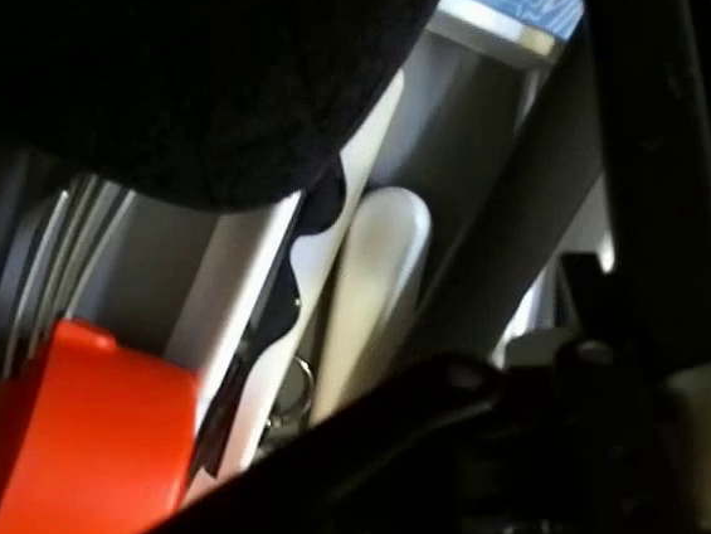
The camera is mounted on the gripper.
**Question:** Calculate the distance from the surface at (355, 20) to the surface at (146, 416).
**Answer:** About 135 mm apart.

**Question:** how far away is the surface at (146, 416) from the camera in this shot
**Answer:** Roughly 286 mm.

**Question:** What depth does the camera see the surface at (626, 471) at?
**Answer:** Roughly 95 mm.

